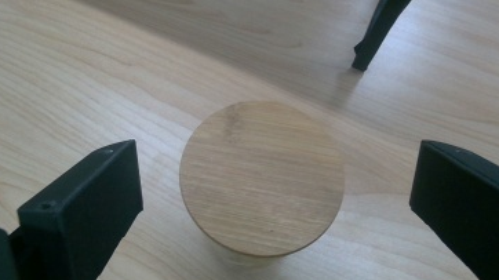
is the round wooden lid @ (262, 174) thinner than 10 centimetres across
yes
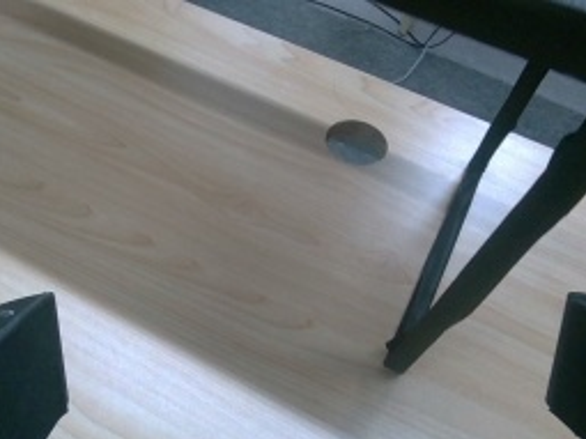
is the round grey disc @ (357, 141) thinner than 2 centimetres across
no
